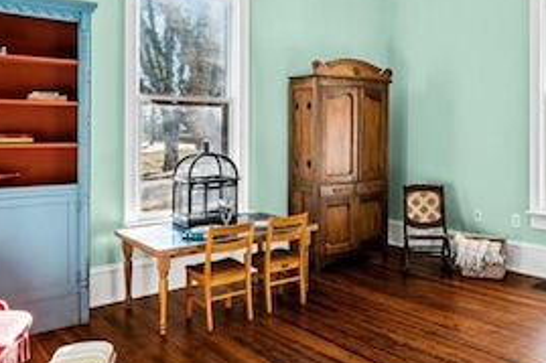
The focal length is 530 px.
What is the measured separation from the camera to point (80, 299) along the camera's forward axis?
12.8 feet

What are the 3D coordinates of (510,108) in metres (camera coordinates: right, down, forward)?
(2.16, -0.67, 4.44)

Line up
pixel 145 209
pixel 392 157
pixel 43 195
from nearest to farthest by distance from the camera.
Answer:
pixel 43 195 → pixel 145 209 → pixel 392 157

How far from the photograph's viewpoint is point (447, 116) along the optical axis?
505 centimetres

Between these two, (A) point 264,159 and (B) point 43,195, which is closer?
(B) point 43,195

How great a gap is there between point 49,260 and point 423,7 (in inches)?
157

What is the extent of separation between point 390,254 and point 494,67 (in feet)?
7.09

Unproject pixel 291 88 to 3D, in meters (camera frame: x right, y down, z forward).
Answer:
(0.22, -0.90, 5.07)

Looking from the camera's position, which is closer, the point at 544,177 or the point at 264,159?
the point at 544,177

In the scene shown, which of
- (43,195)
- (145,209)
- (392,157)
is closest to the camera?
(43,195)

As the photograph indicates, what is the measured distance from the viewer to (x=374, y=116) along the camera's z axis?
507 centimetres

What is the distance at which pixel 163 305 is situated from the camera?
3552 millimetres

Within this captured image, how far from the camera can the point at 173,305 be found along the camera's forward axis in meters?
4.25

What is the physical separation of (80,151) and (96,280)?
1.03m

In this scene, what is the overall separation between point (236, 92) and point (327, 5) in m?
1.39

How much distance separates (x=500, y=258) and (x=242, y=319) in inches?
86.3

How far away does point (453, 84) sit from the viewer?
4968 mm

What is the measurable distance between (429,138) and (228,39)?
7.22 feet

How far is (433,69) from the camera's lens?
518cm

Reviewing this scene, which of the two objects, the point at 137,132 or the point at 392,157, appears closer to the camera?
the point at 137,132

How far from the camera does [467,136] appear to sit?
15.9ft

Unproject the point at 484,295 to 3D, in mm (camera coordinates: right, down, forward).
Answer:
(1670, 888, 3970)

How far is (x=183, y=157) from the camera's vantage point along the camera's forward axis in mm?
4621
